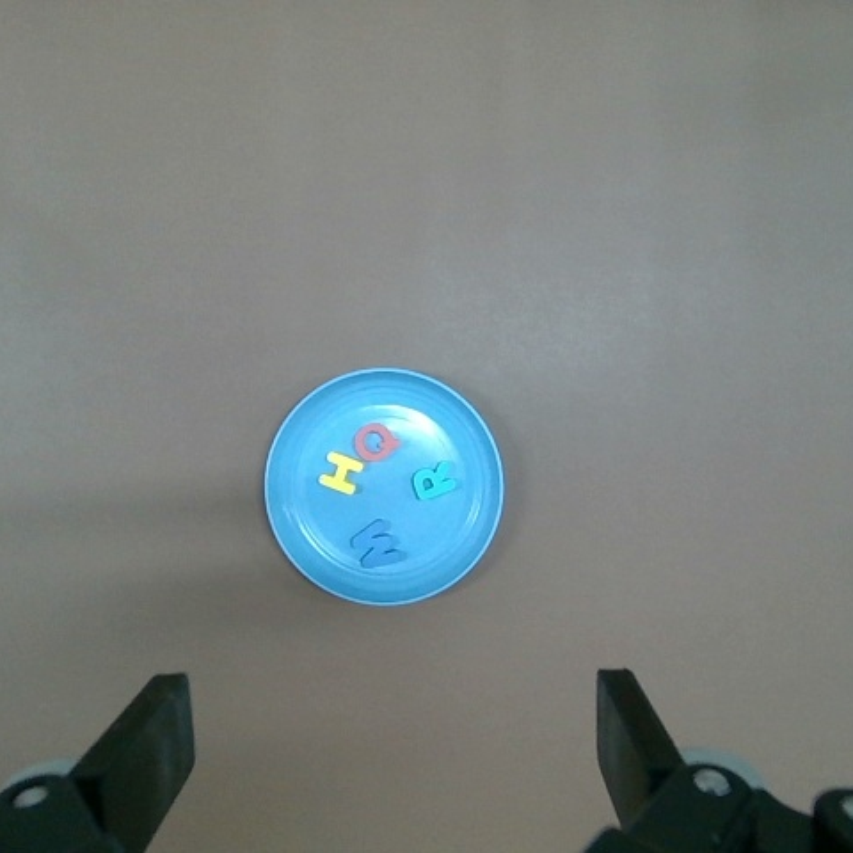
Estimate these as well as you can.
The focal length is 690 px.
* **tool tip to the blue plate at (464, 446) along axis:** 42 cm
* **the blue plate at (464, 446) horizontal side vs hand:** Right
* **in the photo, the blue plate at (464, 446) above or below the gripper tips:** Above
